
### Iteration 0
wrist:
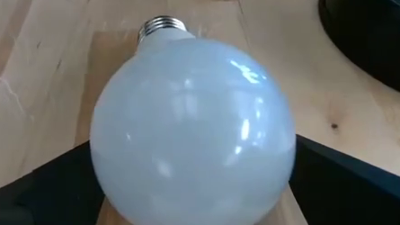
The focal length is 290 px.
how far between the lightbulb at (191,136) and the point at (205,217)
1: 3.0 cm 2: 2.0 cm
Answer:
2
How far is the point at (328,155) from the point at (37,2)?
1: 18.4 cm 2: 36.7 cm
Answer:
1
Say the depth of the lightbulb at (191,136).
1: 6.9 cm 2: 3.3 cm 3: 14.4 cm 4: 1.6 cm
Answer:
1
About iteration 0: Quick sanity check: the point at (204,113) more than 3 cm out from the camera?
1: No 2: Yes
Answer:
2

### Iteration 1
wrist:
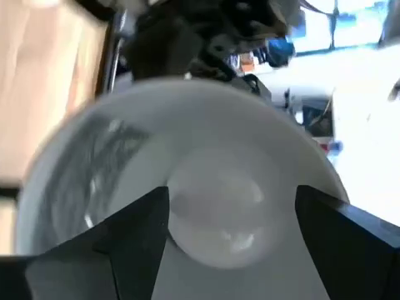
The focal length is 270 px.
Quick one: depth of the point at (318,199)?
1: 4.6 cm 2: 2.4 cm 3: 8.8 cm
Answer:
3
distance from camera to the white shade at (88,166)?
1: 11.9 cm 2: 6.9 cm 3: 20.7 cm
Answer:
1
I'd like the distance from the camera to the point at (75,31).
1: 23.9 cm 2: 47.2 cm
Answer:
2
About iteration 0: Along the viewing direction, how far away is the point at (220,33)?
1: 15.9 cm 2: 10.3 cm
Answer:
1

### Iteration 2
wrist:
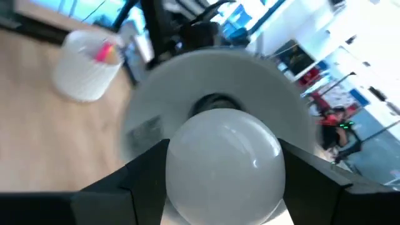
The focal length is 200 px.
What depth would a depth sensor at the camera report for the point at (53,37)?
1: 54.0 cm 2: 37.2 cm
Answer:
1
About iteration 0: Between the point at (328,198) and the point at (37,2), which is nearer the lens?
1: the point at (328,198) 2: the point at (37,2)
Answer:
1

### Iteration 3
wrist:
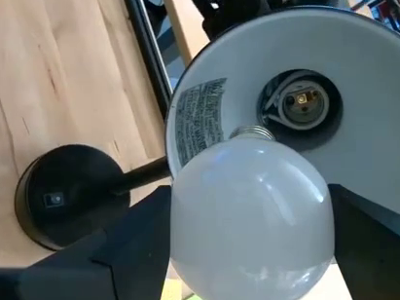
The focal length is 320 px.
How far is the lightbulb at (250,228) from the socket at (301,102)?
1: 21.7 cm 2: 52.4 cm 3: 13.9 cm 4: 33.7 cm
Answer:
3
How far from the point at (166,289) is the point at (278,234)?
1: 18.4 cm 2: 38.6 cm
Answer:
2
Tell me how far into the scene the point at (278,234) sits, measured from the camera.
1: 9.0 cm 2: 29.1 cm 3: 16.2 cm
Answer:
1

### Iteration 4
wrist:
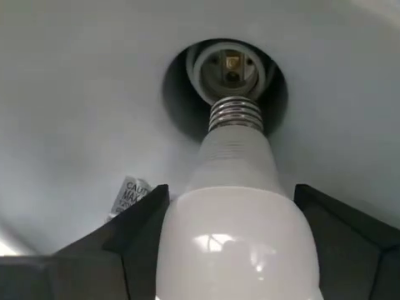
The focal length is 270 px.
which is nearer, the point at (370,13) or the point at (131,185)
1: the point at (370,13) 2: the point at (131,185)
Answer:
1
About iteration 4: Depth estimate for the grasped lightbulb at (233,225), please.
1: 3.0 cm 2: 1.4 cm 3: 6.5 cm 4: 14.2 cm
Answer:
3
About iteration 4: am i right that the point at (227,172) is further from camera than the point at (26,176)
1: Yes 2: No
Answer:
2
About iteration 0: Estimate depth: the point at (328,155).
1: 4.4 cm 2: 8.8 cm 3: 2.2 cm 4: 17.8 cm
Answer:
2
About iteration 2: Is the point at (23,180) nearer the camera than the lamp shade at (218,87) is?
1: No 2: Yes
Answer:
1
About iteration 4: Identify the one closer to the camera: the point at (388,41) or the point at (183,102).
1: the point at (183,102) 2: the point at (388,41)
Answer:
2
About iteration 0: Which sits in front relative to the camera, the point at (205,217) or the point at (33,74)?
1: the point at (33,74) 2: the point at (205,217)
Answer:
2
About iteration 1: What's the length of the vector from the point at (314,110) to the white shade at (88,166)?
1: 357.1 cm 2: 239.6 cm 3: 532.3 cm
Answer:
1
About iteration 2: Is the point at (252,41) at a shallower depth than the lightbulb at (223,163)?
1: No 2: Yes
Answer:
1
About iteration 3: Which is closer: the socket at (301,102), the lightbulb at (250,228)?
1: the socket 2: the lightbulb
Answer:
2
